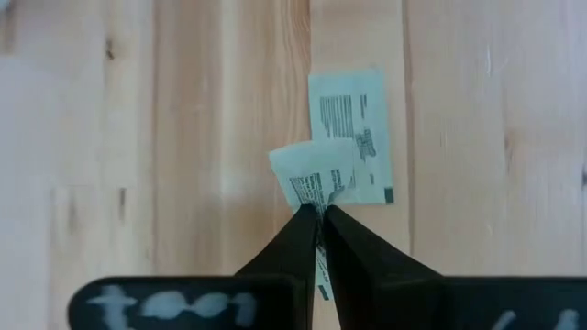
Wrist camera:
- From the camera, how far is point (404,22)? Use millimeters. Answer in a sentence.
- The distance between the lens and point (404,22) is 135mm.
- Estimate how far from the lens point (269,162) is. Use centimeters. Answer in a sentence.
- The z-distance from the camera to point (269,162) is 13.7cm.
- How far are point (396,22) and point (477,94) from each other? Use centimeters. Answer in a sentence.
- The actual distance between point (396,22) and point (477,94) is close to 4.9cm.
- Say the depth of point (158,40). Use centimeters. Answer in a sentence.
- Point (158,40) is at a depth of 14.3cm.
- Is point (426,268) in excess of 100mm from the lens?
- nope
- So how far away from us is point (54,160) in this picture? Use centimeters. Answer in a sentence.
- The estimated depth of point (54,160) from the camera is 14.5cm.
